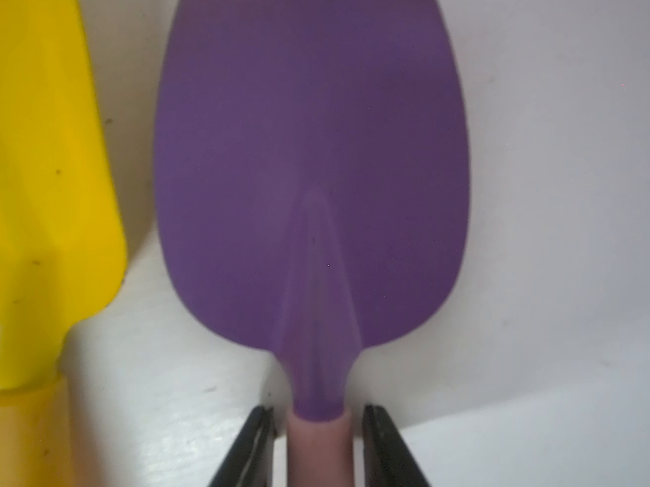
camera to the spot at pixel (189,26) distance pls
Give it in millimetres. ~65 mm.
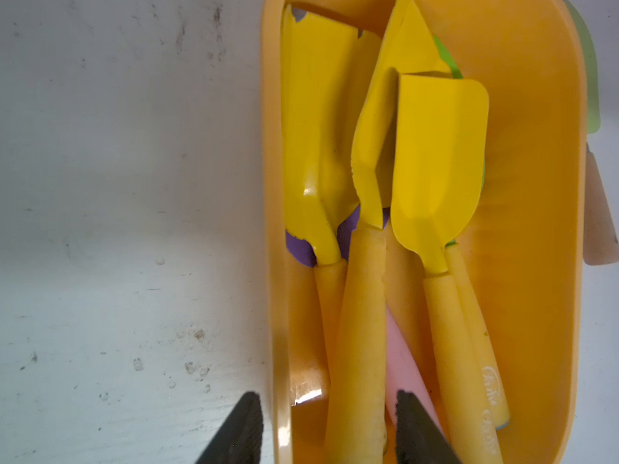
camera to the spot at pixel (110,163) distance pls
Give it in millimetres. ~144 mm.
